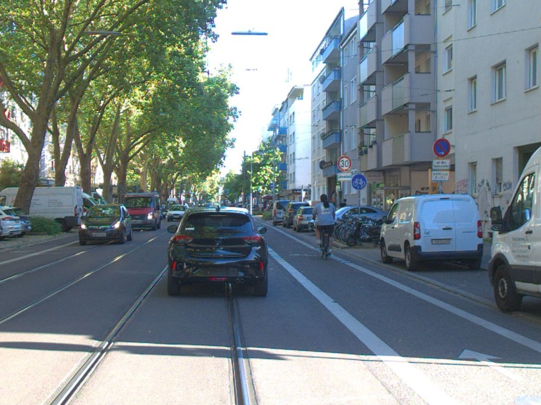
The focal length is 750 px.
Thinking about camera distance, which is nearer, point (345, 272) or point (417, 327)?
point (417, 327)

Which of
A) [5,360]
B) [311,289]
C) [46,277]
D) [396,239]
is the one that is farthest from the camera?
[396,239]

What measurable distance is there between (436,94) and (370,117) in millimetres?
9180

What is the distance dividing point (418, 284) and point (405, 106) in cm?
2424

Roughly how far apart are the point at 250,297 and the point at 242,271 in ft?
1.90

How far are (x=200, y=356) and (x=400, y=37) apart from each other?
3397cm

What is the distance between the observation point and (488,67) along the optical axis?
3022cm

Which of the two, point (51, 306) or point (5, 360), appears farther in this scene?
point (51, 306)

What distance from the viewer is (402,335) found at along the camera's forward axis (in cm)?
913

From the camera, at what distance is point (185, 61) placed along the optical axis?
55883 mm

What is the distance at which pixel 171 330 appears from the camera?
30.0 ft

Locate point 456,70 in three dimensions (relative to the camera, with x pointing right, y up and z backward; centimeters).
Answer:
(835, 568, -3424)

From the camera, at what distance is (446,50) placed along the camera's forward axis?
3689 cm

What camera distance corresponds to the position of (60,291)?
13.0m

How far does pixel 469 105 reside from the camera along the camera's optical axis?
32.7m

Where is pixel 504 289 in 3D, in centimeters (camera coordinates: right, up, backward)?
(366, -130, -1195)

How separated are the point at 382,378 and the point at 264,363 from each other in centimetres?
114

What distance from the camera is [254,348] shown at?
26.0ft

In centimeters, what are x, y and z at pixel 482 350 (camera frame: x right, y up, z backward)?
(229, -152, -824)

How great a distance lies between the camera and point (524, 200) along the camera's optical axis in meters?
11.3

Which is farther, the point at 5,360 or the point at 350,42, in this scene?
the point at 350,42

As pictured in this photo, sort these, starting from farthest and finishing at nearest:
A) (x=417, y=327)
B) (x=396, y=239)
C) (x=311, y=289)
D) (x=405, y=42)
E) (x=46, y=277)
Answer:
1. (x=405, y=42)
2. (x=396, y=239)
3. (x=46, y=277)
4. (x=311, y=289)
5. (x=417, y=327)

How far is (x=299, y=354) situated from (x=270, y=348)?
388 millimetres
